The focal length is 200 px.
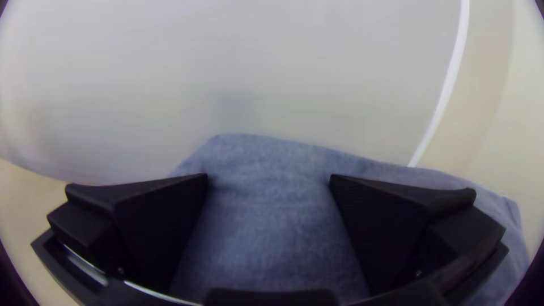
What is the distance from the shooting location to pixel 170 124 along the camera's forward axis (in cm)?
27.1

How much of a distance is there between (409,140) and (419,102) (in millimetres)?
118

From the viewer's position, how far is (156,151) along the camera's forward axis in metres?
0.29

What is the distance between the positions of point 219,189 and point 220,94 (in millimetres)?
196

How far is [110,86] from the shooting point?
0.699 ft

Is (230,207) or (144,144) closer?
(230,207)

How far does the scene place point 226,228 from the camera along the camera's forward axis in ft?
0.25

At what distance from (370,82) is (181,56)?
307 mm

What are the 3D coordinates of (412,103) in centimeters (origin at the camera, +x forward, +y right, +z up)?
(36.3, 32.3, 6.0)

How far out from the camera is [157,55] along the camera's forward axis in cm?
21.3

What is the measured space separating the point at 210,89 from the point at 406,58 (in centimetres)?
35.8

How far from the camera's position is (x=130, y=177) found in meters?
0.30

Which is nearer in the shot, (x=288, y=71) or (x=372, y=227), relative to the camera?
(x=372, y=227)

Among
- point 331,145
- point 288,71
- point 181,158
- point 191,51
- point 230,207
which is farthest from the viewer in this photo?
point 331,145

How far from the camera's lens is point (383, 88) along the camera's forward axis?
1.051 ft

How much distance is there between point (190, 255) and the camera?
0.07 meters

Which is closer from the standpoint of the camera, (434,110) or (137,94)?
(137,94)

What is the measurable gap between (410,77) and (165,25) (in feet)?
1.46

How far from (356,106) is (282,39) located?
0.18 metres

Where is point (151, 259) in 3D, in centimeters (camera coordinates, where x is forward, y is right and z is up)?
(4.9, -4.4, -4.7)

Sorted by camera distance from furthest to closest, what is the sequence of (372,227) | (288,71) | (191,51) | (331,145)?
(331,145)
(288,71)
(191,51)
(372,227)

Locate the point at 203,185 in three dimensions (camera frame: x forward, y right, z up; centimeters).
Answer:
(9.2, -3.5, -2.8)

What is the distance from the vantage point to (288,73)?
270 mm
